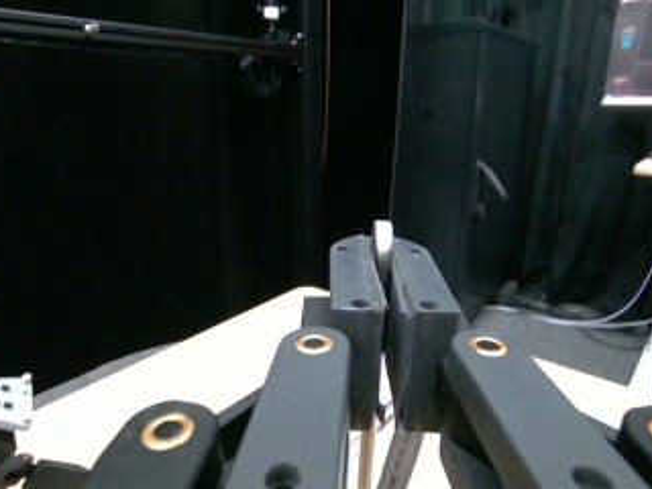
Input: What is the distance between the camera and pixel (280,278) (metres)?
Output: 1.72 m
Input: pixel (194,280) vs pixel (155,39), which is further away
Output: pixel (194,280)
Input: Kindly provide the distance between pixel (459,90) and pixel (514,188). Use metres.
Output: 0.64 m
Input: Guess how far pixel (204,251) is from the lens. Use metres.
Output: 1.46 m
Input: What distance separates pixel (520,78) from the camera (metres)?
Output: 1.70 m
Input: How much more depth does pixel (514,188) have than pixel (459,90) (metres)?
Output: 0.44 m
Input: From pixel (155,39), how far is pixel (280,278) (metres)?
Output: 0.93 m
